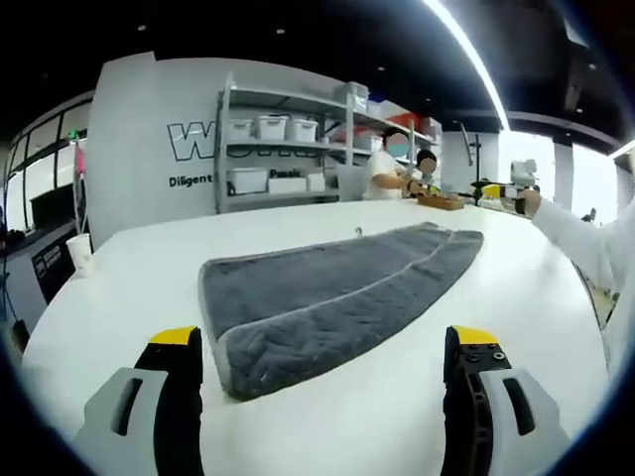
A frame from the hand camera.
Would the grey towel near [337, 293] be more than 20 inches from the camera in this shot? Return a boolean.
False
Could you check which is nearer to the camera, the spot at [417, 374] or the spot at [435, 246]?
The spot at [417, 374]
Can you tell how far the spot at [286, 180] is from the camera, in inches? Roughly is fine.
91 inches
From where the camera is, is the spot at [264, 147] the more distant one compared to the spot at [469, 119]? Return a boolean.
False
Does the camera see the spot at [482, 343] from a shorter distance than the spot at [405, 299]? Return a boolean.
True
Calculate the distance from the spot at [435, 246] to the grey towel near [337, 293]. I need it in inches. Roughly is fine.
12 inches
